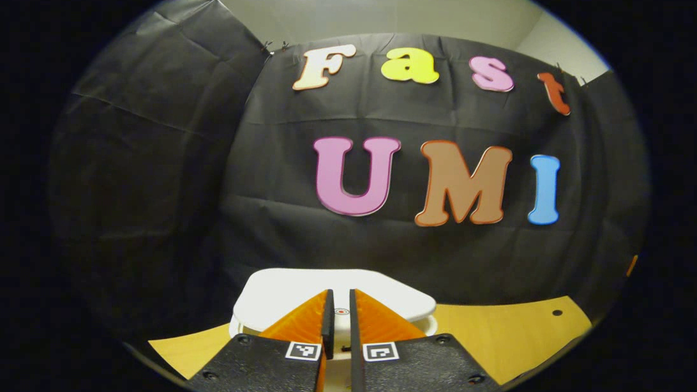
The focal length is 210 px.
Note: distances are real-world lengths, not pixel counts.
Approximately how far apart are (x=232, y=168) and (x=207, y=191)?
0.16 m

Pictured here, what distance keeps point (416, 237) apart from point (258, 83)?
3.542 ft

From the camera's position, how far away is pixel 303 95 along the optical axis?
2.444 ft

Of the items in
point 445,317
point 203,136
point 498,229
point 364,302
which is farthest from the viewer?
point 203,136

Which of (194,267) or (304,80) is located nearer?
(194,267)

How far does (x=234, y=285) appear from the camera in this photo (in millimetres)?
811

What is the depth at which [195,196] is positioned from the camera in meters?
0.63

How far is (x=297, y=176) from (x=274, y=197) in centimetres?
13.9

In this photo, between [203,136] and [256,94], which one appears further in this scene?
[256,94]

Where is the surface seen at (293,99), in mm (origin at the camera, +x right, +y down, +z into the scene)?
(-239, -474, 761)

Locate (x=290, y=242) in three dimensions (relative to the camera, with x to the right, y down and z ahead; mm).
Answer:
(-235, 213, 775)

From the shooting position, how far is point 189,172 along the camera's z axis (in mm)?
579

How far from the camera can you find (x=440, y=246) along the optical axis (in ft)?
1.97

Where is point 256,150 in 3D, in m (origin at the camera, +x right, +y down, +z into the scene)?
(-0.393, -0.221, 0.786)

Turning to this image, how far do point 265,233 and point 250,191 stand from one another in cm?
21.1

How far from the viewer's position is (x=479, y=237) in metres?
0.55

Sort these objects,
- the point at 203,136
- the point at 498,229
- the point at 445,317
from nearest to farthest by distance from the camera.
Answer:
the point at 445,317 < the point at 498,229 < the point at 203,136

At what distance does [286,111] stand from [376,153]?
45.5cm

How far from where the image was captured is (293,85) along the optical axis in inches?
30.21

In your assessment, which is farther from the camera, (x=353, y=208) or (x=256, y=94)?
(x=256, y=94)

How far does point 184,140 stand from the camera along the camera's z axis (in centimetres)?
51.9

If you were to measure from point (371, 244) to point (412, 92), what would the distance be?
632mm

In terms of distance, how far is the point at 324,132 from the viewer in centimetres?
71.3
